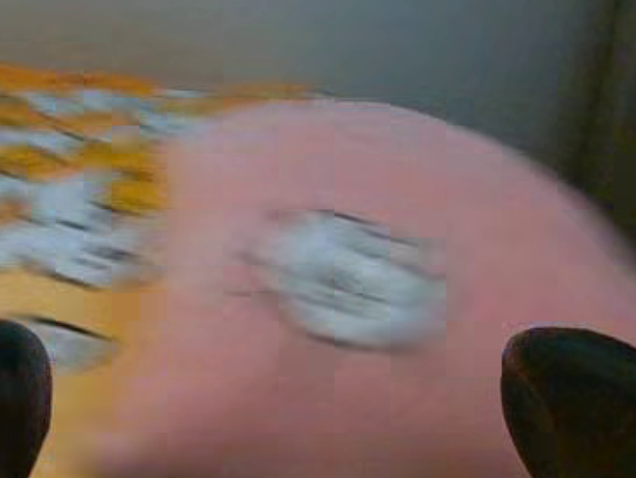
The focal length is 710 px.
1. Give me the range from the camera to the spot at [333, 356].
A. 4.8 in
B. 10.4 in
B.
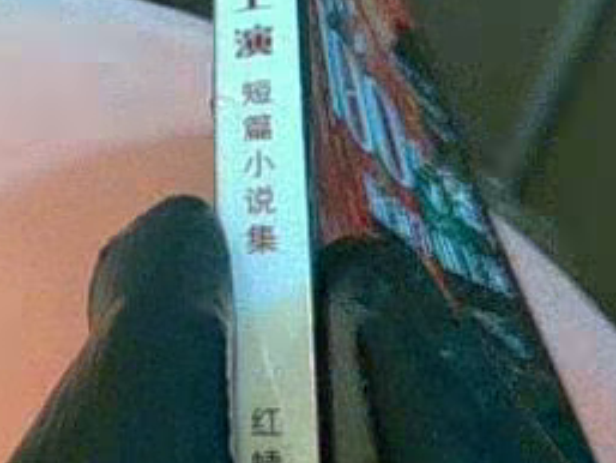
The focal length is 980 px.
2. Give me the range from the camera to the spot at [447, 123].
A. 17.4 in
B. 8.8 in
B.
